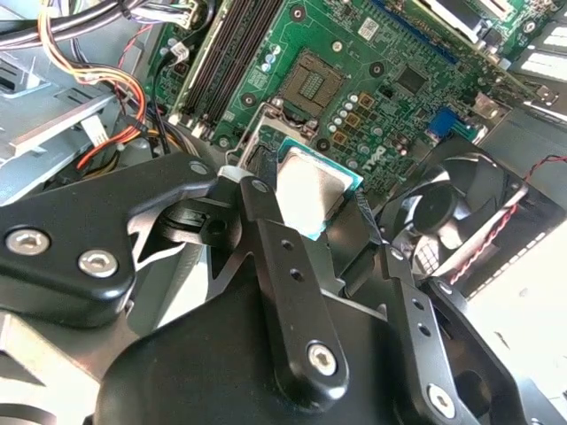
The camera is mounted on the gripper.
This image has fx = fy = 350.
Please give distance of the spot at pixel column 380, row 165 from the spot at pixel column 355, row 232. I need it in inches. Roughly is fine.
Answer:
8
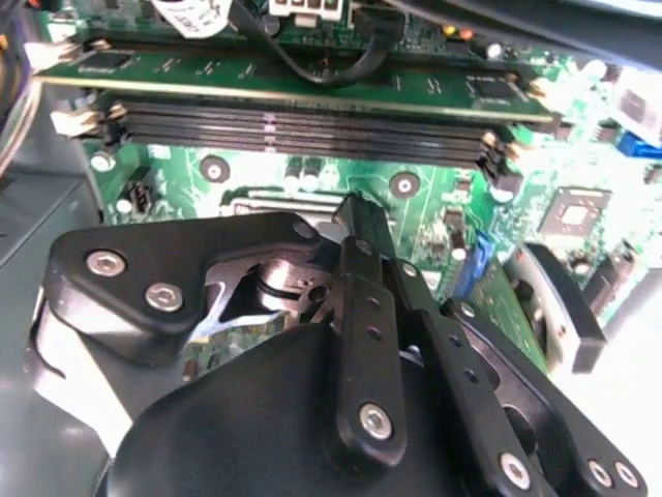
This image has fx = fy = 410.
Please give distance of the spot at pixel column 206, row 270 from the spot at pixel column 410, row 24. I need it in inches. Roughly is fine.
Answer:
4
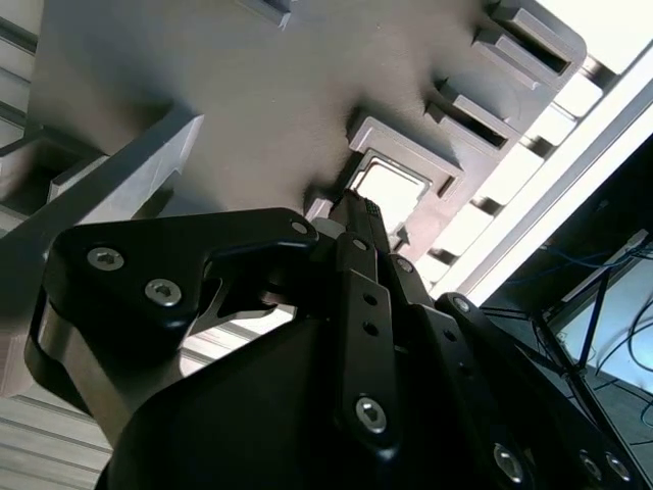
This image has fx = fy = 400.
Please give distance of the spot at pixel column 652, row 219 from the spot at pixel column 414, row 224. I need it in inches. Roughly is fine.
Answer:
47
